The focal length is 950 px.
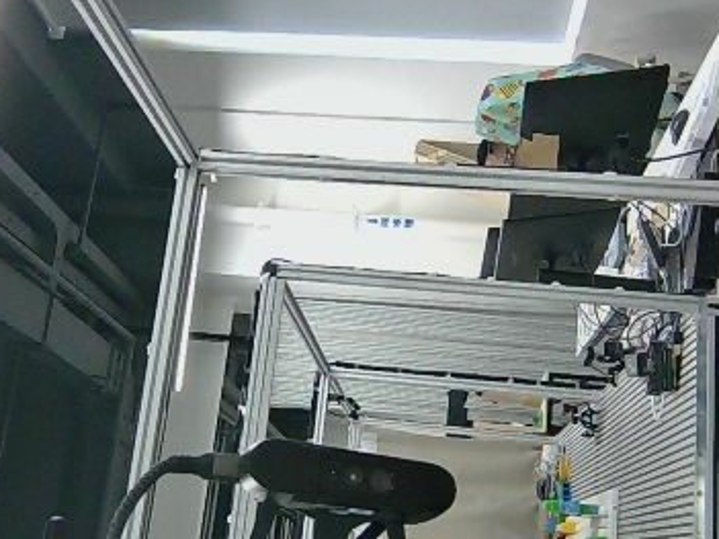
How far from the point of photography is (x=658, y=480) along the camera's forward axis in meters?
2.27

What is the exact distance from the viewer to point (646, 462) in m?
2.42

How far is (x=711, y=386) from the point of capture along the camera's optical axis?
6.534 ft

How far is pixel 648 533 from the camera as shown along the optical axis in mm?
2338

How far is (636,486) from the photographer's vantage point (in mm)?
2497

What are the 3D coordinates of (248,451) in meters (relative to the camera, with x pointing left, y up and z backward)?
(0.046, -0.075, -0.386)

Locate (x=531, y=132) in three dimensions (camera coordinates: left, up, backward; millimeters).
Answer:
(-410, 328, -2310)

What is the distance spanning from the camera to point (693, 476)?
2.02 metres

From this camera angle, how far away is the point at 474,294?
7.503 feet

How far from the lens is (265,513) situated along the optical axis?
1.299ft

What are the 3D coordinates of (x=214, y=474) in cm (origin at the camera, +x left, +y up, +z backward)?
(6.2, -8.7, -39.4)

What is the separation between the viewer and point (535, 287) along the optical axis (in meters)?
2.29
